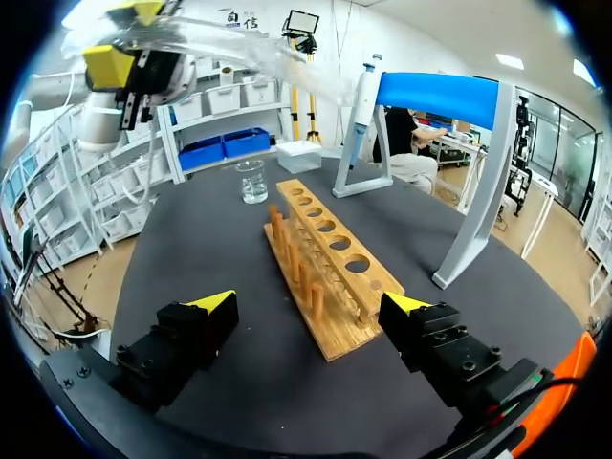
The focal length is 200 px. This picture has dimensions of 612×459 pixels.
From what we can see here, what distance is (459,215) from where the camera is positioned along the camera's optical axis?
0.353m

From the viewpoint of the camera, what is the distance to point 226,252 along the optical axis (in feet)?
1.012

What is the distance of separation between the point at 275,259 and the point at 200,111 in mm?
1742

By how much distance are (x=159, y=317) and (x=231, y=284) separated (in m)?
0.215

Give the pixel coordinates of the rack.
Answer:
[325,258]

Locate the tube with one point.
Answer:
(240, 49)

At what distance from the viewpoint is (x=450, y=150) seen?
8.645ft

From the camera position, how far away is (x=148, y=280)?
0.251m

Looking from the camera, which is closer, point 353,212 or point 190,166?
point 353,212

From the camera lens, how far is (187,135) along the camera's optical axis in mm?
1805

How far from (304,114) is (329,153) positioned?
6.388 ft

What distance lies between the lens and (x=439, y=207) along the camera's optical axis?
1.261 ft

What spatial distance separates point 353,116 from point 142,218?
84.19 inches

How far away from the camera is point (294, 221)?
1.100 ft

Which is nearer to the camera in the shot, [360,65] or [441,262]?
[441,262]

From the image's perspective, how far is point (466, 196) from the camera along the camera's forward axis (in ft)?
4.527

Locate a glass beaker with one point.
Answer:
[251, 180]

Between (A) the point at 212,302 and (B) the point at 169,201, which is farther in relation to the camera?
(B) the point at 169,201

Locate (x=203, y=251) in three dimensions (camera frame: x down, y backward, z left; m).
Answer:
(0.050, -0.312, 0.184)

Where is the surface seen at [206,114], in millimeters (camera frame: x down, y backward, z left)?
(-990, -1468, 945)
